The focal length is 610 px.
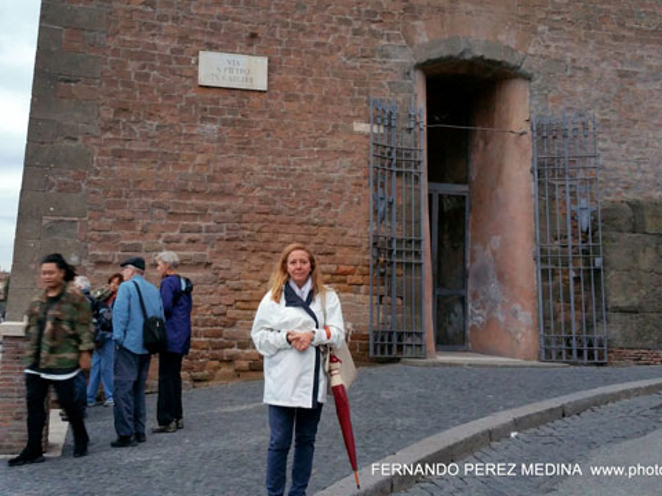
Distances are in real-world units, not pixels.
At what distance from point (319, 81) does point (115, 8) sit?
292cm

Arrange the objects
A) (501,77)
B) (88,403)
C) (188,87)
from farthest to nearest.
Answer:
1. (501,77)
2. (188,87)
3. (88,403)

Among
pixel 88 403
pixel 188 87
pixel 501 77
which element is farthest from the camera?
pixel 501 77

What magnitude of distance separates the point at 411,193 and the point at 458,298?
2507mm

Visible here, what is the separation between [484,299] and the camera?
10.00 m

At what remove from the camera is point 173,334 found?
5181 millimetres

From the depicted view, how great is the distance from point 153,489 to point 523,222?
7.24 metres

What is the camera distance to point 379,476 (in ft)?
11.7

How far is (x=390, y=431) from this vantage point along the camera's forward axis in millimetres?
4788

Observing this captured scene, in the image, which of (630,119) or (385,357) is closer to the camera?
(385,357)

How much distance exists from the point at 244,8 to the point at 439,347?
6153 millimetres

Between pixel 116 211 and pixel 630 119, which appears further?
pixel 630 119

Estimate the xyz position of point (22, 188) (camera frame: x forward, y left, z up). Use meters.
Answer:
(7.41, 3.84, 0.75)

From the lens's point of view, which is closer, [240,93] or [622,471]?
[622,471]

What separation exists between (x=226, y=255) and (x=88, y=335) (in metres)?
3.65

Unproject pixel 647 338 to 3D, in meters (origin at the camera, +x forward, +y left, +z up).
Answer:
(8.87, -4.53, -1.30)

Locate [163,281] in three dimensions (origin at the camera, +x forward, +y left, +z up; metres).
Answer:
(5.34, 1.49, -0.30)

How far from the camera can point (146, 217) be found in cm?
783

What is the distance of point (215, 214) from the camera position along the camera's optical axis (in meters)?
8.06

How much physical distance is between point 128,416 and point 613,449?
3703 mm

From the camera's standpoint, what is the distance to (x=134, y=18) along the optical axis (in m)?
8.05

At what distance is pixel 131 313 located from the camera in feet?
16.3

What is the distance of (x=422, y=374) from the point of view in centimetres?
753
